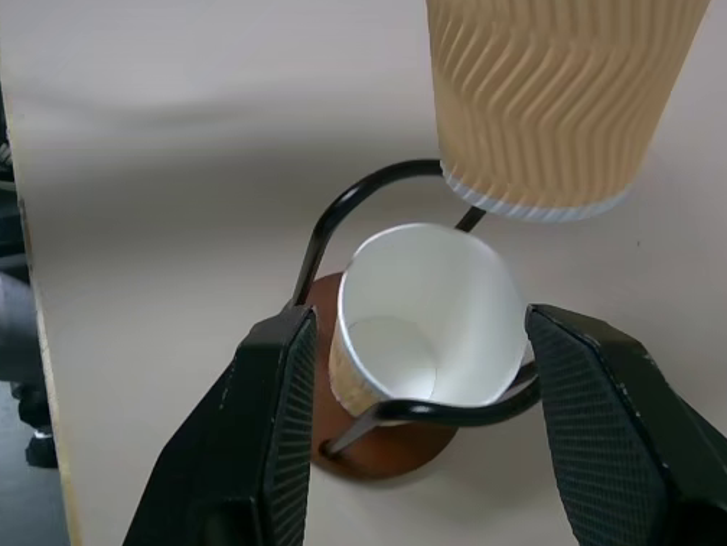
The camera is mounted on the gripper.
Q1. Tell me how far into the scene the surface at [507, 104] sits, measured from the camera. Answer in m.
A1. 0.142 meters

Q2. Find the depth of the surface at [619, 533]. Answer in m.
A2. 0.070 meters

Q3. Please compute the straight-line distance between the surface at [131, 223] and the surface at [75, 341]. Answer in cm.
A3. 6.9 centimeters

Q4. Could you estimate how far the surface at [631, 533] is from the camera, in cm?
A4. 6.7 centimeters

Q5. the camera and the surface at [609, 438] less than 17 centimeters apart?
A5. yes

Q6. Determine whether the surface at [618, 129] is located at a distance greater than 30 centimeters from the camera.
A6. no

